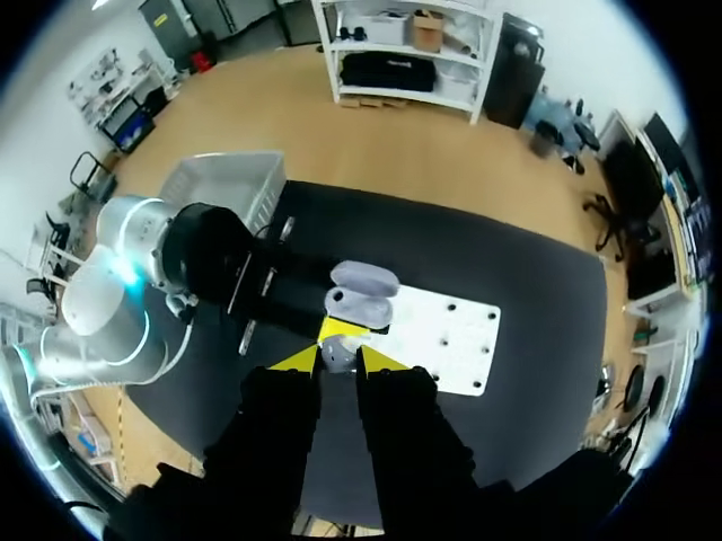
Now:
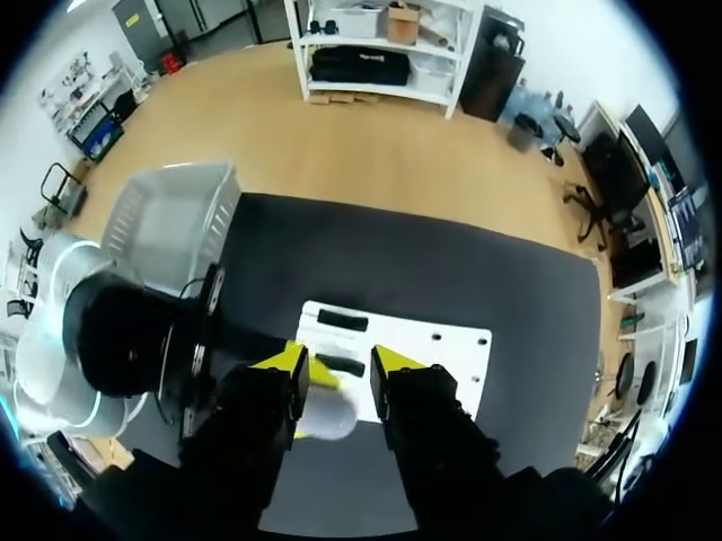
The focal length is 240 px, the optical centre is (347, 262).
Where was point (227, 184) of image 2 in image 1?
[277, 169]
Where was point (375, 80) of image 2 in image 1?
[402, 86]
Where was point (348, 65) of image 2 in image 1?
[376, 71]
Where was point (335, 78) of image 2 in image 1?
[365, 83]
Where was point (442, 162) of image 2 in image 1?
[466, 167]
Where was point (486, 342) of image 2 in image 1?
[495, 316]
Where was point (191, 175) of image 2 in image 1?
[240, 162]
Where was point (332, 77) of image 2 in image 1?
[361, 81]
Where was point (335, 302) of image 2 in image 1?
hidden
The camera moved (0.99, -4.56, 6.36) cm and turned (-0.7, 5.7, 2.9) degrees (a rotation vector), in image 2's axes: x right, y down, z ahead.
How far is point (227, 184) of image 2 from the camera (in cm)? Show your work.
In image 1: (277, 169)
Lens distortion: too large to triangulate
Depth ≈ 34.9 cm
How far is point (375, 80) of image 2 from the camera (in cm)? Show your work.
In image 1: (402, 86)
Lens distortion: too large to triangulate
Depth ≈ 140.4 cm
